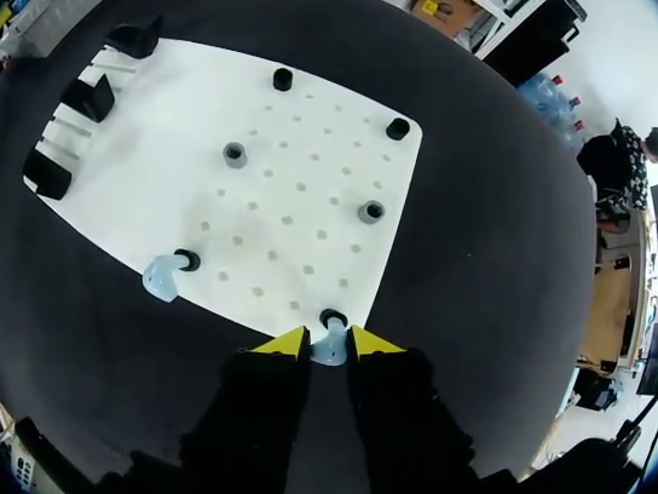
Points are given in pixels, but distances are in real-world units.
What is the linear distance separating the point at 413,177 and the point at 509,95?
0.682 ft

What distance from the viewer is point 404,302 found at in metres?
0.149

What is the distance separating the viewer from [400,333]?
5.78 inches

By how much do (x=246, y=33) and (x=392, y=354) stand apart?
23.9cm

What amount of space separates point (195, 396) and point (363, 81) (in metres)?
0.240

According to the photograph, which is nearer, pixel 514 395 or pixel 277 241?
pixel 277 241

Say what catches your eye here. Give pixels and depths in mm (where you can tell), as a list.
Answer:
- black peg [332,319]
- pale blue earbud [327,350]: 91 mm

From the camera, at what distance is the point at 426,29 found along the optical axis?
18.7cm

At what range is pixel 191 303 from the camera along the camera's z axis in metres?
0.123

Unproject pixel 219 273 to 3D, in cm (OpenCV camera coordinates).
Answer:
(-5.6, 1.4, 12.3)

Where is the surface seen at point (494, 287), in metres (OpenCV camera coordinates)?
(0.127, 0.033, 0.167)

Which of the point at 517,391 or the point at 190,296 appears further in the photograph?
the point at 517,391

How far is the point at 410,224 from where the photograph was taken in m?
0.155

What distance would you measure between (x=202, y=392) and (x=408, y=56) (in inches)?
11.78

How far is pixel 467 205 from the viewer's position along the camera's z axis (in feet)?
0.548

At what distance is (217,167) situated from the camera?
127 mm

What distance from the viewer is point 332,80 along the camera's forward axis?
15.5cm

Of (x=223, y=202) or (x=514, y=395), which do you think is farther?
(x=514, y=395)
